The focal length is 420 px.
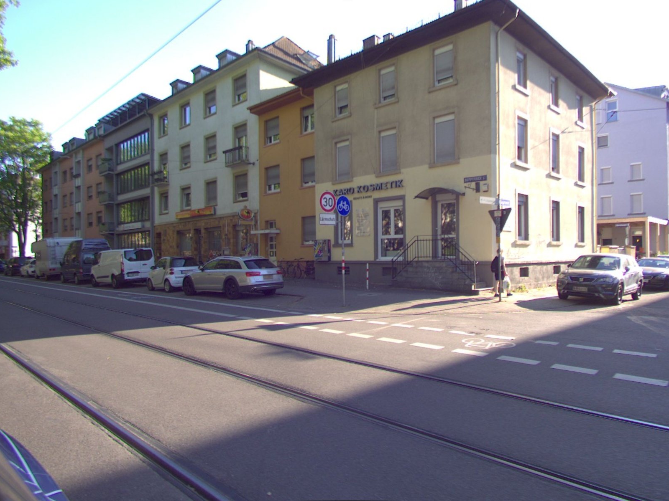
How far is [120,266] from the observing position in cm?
2152

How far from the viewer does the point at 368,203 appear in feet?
60.7

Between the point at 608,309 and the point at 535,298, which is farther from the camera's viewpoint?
the point at 535,298

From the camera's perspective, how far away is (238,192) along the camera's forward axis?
89.6 feet

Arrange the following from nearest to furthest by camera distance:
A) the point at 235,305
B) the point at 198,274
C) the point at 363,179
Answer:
1. the point at 235,305
2. the point at 198,274
3. the point at 363,179

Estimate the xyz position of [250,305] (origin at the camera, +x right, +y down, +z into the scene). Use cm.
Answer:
(-256, 165, 1285)

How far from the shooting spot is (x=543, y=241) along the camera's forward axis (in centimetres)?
1750

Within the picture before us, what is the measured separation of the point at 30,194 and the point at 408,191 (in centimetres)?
6377

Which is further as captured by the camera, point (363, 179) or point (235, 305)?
point (363, 179)

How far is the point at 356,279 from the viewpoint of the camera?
19.0m

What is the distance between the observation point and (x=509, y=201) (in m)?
13.0

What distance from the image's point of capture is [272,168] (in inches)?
972

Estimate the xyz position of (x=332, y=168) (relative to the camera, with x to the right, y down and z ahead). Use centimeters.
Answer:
(-8, -381, 1995)

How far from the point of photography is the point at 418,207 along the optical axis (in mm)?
16727

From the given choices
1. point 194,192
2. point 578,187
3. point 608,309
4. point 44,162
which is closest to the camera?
point 608,309

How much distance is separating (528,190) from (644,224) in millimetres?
26962

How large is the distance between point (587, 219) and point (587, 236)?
84 centimetres

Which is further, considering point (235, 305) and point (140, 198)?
point (140, 198)

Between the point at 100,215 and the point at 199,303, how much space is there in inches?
1450

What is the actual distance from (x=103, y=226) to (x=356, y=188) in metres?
32.2

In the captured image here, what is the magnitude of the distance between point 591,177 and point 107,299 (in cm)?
2337

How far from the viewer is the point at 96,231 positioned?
4448cm

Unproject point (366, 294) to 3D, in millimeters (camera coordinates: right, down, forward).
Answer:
(1059, 1432, 13933)
